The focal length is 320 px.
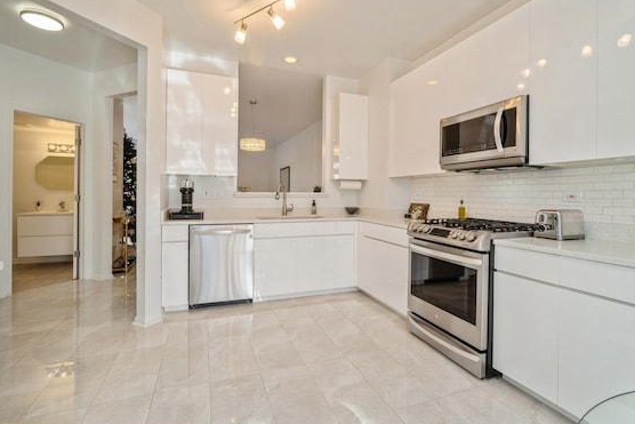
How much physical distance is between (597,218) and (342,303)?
2290 mm

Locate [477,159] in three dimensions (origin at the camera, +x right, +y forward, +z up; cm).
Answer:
(121, 234, 40)

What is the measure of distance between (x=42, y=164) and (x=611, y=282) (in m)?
7.33

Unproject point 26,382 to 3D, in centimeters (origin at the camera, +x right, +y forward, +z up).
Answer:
(-176, 200, -103)

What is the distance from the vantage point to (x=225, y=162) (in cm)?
359

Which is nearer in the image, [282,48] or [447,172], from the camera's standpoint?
[447,172]

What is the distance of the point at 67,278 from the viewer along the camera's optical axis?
14.5 feet

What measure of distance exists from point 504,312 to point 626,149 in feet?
3.55

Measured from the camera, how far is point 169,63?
3590mm

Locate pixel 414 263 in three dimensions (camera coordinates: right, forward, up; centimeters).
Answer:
(82, 267, -43)

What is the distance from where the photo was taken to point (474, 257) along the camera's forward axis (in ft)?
6.66

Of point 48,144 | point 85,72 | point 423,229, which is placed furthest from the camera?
point 48,144

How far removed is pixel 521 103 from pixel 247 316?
284cm

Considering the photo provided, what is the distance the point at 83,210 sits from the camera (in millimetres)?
4361

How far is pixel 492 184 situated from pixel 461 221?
0.44m

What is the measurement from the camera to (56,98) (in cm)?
400

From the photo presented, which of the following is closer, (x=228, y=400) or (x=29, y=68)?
(x=228, y=400)

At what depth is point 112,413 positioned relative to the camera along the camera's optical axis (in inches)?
68.1

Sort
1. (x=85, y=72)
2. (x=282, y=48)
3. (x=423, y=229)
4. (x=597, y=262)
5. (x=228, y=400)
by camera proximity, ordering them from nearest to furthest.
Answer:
(x=597, y=262), (x=228, y=400), (x=423, y=229), (x=282, y=48), (x=85, y=72)

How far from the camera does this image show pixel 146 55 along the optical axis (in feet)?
9.09

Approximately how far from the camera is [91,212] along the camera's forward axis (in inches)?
173

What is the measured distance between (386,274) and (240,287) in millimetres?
1513

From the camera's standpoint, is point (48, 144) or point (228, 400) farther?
point (48, 144)
